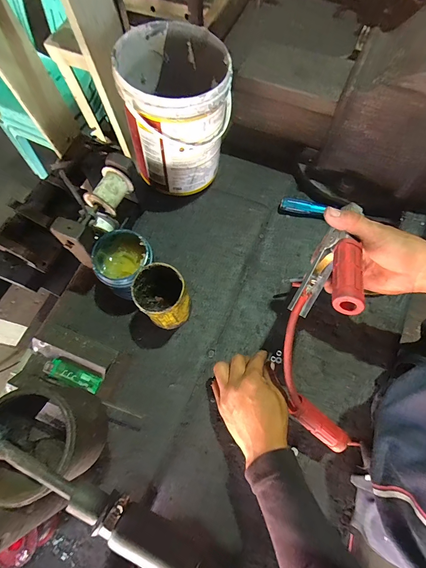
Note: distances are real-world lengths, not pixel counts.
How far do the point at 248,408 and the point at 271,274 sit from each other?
0.832 feet

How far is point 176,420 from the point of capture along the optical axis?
45.2cm

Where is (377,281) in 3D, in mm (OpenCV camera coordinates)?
(210, -3, 366)

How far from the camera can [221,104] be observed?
443mm

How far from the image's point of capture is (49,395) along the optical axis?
252 mm

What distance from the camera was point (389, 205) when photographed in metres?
0.57

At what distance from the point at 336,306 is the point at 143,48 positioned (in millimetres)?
504

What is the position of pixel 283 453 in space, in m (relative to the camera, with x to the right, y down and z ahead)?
(0.084, 0.200, 0.336)

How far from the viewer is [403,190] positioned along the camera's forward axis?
21.00 inches

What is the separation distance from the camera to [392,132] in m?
0.45

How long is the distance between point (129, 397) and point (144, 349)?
0.253ft

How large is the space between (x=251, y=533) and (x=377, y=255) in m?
0.42

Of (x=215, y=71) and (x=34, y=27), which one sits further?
(x=34, y=27)

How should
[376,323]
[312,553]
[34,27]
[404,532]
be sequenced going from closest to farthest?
[312,553]
[404,532]
[376,323]
[34,27]

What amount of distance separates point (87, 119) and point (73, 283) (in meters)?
0.95

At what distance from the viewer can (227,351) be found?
1.599 ft

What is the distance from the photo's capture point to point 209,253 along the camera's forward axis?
1.809ft

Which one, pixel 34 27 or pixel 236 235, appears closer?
pixel 236 235

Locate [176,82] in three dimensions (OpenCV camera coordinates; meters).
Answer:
(-0.071, -0.390, 0.561)

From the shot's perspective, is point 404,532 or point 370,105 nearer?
point 404,532

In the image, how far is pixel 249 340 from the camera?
1.617ft

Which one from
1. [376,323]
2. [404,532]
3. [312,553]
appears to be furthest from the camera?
[376,323]

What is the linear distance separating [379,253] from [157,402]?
1.253 ft
